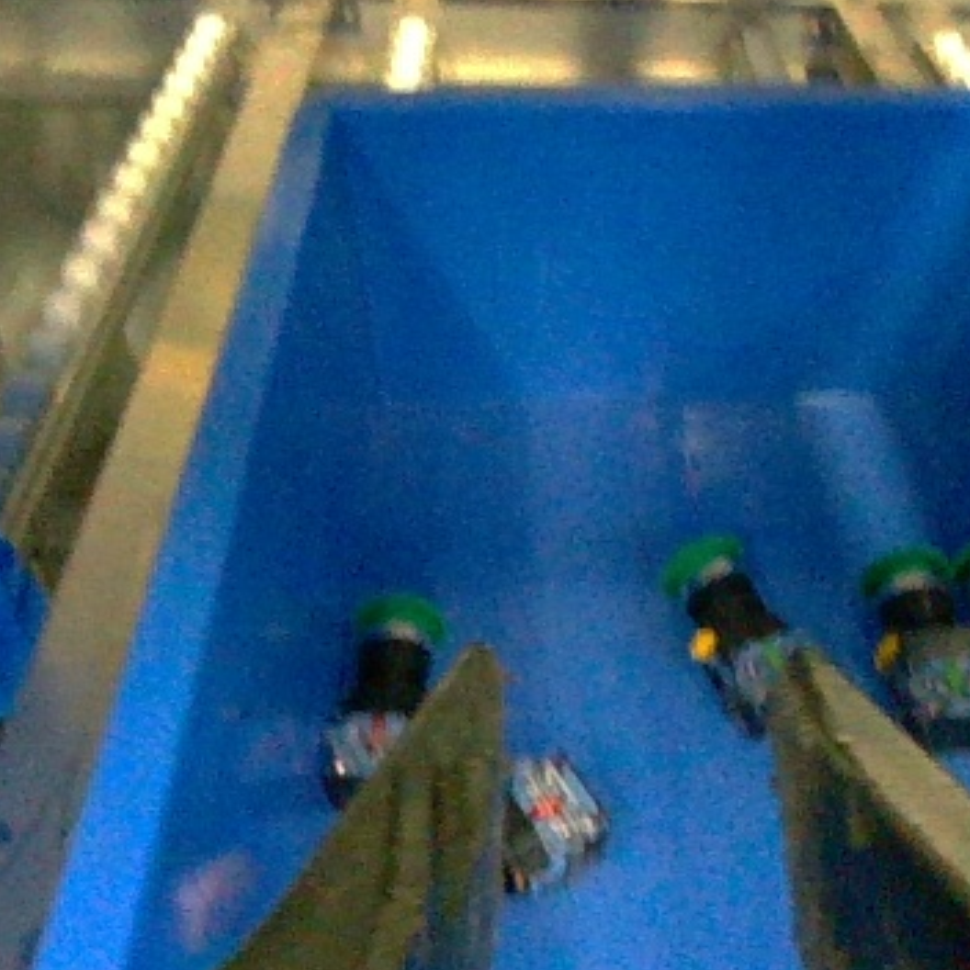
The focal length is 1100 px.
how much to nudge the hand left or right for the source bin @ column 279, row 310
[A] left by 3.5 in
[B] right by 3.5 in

[A]

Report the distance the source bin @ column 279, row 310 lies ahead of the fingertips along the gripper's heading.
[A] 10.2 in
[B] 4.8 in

[A]

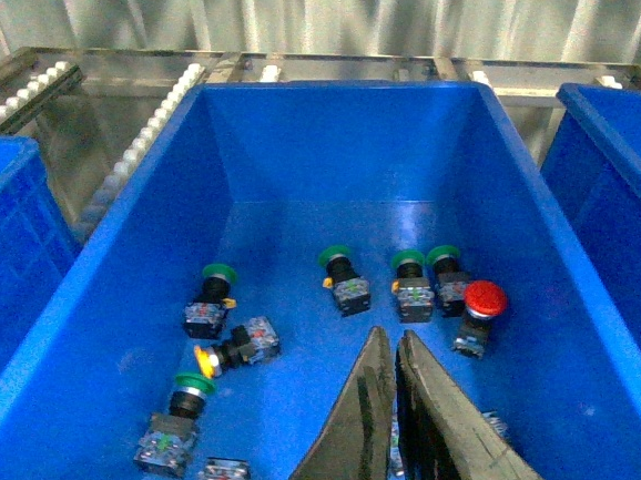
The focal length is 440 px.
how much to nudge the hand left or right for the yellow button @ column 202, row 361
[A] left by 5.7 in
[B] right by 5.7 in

[A]

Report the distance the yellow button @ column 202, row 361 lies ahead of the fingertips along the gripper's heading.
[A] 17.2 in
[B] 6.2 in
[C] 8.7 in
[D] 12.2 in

[C]

